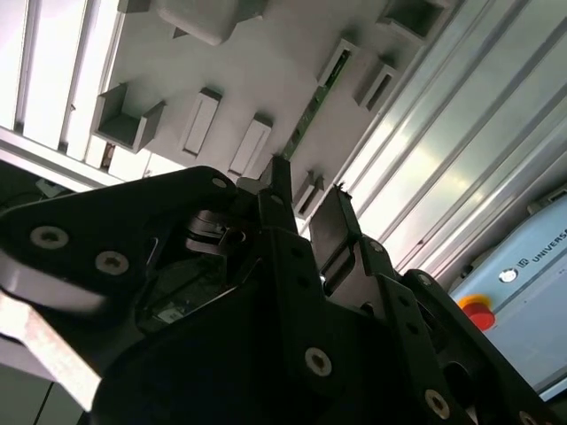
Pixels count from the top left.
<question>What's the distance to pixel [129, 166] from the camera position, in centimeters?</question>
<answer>The estimated depth of pixel [129, 166] from the camera is 33.2cm.</answer>
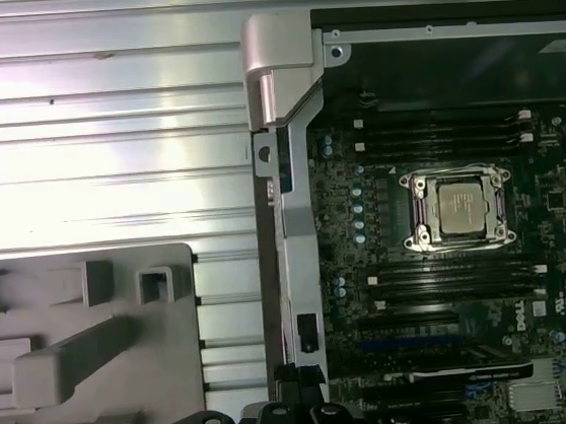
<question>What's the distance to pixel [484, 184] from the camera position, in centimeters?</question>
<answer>The estimated depth of pixel [484, 184] from the camera is 36.0cm.</answer>
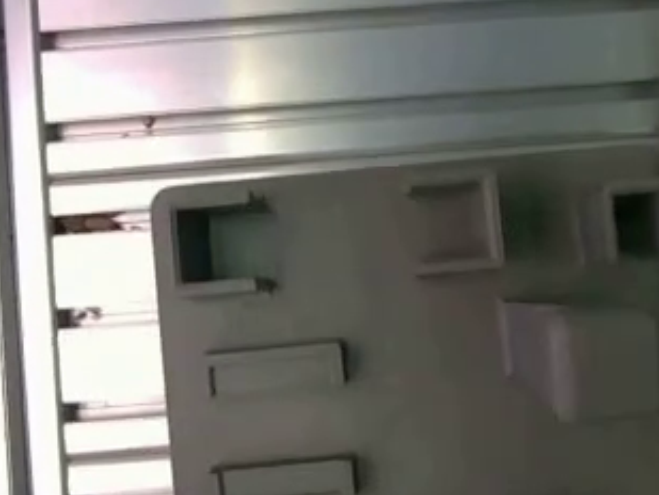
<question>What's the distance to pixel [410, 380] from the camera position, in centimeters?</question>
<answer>The estimated depth of pixel [410, 380] from the camera is 34.9cm.</answer>
